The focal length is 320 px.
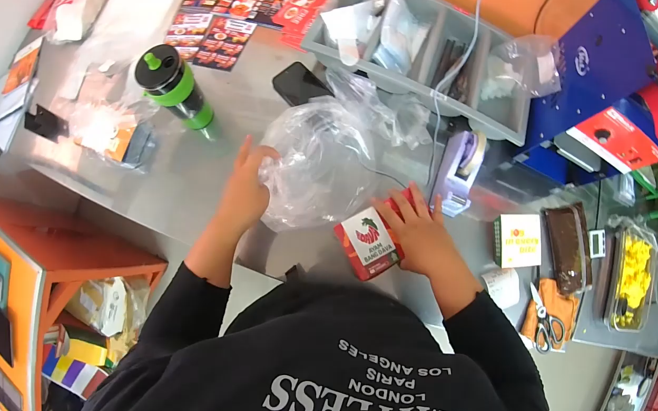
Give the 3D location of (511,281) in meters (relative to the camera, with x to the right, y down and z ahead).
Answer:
(0.382, 0.161, 0.586)

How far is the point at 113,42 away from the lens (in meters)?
0.65

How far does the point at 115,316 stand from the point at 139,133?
0.86 m

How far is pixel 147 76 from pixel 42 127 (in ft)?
1.59

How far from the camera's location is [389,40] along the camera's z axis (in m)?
0.59

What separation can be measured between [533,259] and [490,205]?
465 mm

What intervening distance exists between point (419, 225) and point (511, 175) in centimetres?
38.5

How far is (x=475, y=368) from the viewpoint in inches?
10.92

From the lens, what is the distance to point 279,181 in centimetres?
57.9

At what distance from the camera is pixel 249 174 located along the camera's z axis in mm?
479

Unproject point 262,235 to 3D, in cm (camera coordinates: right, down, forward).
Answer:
(-15.7, 7.1, 74.7)

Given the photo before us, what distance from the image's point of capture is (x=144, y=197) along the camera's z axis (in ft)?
5.25

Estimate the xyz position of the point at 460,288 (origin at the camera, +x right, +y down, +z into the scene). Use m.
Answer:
(0.188, 0.119, 0.425)

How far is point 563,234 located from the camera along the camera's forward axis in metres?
0.61

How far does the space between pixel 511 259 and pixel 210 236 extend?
1.812ft

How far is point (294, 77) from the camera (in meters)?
0.67

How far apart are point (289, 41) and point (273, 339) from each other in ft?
2.12

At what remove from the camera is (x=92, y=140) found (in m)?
0.56
